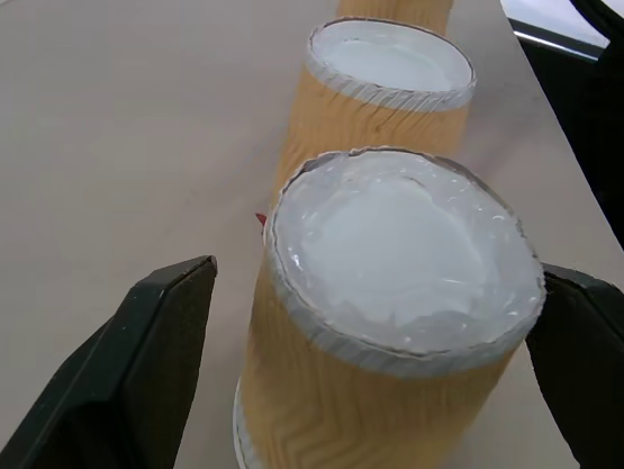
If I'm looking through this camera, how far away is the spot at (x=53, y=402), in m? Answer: 0.059 m
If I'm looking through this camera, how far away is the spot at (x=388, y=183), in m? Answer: 0.091 m
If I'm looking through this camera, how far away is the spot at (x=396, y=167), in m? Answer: 0.095 m
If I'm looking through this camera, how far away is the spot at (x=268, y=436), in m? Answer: 0.096 m
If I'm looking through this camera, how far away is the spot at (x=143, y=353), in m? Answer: 0.064 m
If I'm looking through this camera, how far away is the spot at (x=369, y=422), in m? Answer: 0.075 m
